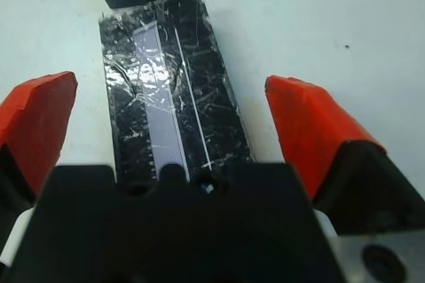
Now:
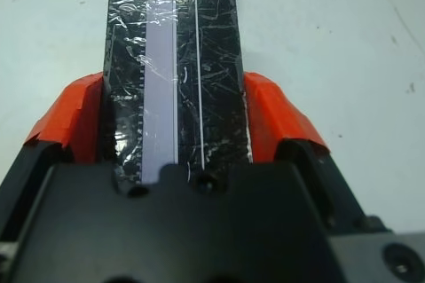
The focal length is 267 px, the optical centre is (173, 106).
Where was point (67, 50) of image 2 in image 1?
[43, 54]
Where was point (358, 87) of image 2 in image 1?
out of view
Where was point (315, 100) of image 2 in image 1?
[311, 15]
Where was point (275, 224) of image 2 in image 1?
on the gripper
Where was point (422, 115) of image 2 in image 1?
out of view
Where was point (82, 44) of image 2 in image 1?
[53, 43]
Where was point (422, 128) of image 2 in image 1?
out of view
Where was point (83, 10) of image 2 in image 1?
[45, 5]
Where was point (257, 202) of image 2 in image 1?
on the gripper
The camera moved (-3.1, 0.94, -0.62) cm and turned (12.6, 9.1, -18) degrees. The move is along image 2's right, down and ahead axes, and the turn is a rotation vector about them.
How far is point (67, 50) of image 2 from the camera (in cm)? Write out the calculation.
Match in image 1: (43, 54)
Lens distortion: small
Without the rotation = (43, 54) rotated by (-12.6, -9.1, 18) degrees = (8, 64)
Shift in x = 8 − 67 = -59 px
Pixels from centre = 8 − 173 = -165 px
Depth = (focal length × move right − pixels from centre × move ahead) / shift = (267 × (-3.1) − (-165) × (-0.62)) / (-59) = (-827.7 − 102.3) / (-59) = -930 / (-59) = 15.8 cm
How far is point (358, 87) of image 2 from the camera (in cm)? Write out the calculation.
Match in image 1: out of view, so can't triangulate
Depth by eye ≈ 17.6 cm
